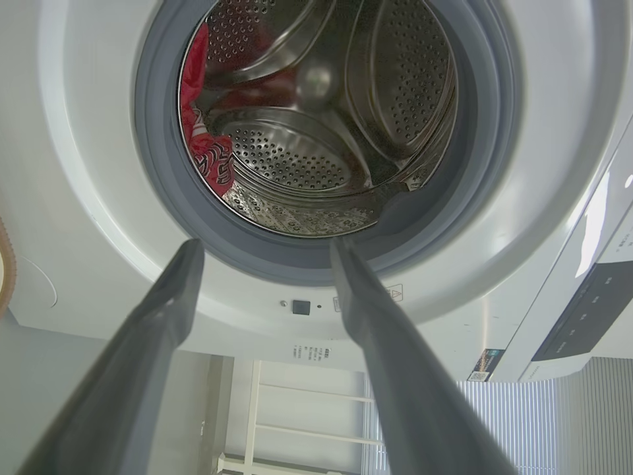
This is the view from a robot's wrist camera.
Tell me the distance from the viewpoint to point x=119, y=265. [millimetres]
371 millimetres

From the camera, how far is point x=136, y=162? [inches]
12.7 inches

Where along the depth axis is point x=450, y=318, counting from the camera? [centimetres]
39.4 centimetres

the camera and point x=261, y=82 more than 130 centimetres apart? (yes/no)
no

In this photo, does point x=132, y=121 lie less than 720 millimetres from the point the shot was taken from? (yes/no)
yes

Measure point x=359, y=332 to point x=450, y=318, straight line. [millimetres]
347 millimetres

